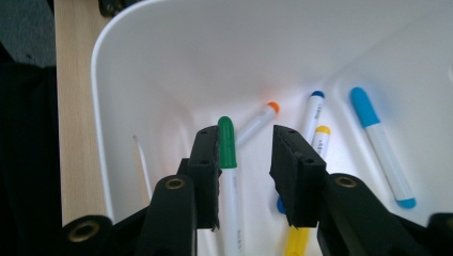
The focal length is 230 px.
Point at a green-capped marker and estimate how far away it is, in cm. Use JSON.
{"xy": [229, 163], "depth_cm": 22.4}
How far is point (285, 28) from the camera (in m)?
0.157
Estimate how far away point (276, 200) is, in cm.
22.8
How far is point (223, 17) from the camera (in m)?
0.131
